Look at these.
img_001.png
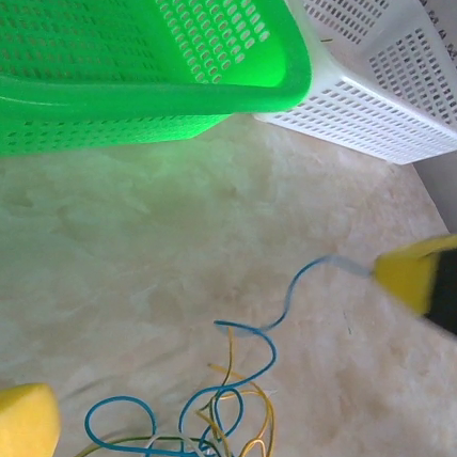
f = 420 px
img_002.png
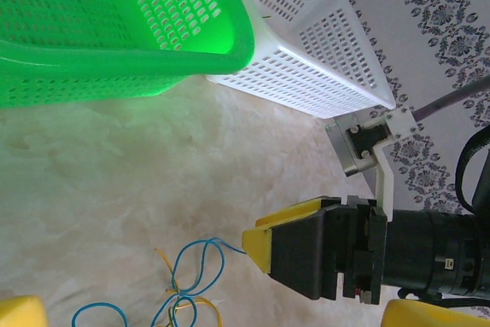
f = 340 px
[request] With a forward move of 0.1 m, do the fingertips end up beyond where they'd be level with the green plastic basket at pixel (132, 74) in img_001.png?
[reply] Nope
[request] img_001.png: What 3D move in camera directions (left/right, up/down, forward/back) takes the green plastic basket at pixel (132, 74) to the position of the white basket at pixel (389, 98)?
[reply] 0.197 m to the right / 0.004 m down / 0.037 m forward
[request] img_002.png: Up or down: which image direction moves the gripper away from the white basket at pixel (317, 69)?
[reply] Down
